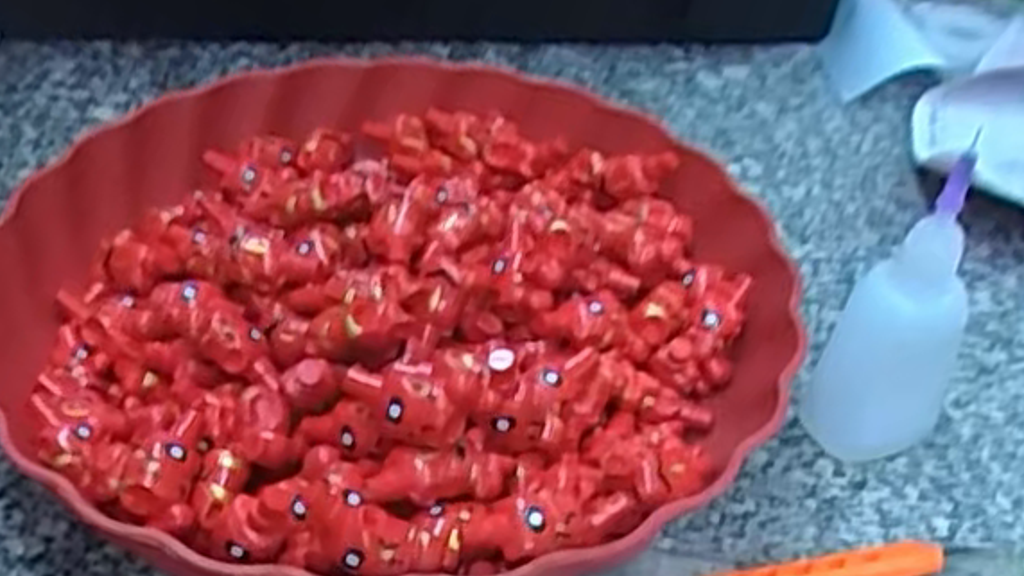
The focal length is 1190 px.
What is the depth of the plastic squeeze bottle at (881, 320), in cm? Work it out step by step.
Edges: (978, 134), (822, 448)
Physical size: about 10.4 cm
Size in pixels = sqrt((978 - 822)^2 + (448 - 134)^2) = 351 px
Distance = focal length * physical size / size in pixels = 1190 * 10.4 / 351 = 35.3 cm
